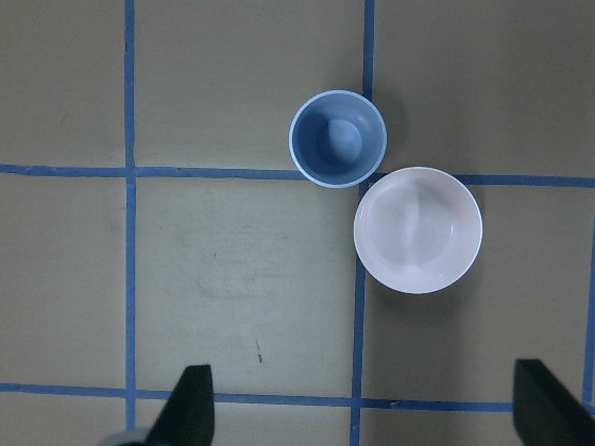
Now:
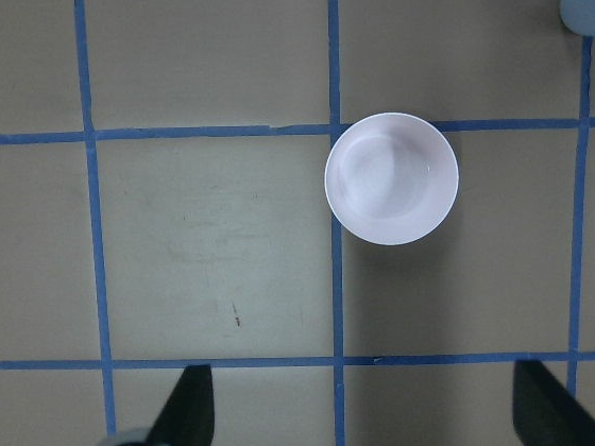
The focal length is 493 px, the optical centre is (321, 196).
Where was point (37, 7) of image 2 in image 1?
[90, 50]
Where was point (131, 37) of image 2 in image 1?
[176, 82]
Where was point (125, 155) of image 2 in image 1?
[163, 192]
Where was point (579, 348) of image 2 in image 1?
[592, 402]
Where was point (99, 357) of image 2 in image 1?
[124, 386]
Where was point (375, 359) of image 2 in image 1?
[392, 402]
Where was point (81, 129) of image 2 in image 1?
[122, 165]
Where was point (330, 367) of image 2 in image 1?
[348, 409]
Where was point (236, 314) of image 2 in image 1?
[259, 351]
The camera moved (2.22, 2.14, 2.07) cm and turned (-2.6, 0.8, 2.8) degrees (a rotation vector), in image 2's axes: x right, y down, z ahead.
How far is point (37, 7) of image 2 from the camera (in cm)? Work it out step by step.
In image 1: (90, 50)
Lens distortion: small
With the camera's turn undone = (90, 50) rotated by (2.6, -0.8, -2.8) degrees = (71, 36)
Shift in x = 71 − 37 = 34 px
Pixels from centre = 71 − 321 = -250 px
Depth = (focal length × move right − pixels from centre × move ahead) ÷ shift = (493 × 2.22 − (-250) × 2.07) ÷ 34 = (1094.46 − (-517.5)) ÷ 34 = 1611.96 ÷ 34 = 47.4 cm
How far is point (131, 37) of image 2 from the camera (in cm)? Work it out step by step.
In image 1: (176, 82)
Lens distortion: small
With the camera's turn undone = (176, 82) rotated by (2.6, -0.8, -2.8) degrees = (161, 65)
Shift in x = 161 − 131 = 30 px
Pixels from centre = 161 − 321 = -160 px
Depth = (focal length × move right − pixels from centre × move ahead) ÷ shift = (493 × 2.22 − (-160) × 2.07) ÷ 30 = (1094.46 − (-331.2)) ÷ 30 = 1425.66 ÷ 30 = 47.5 cm
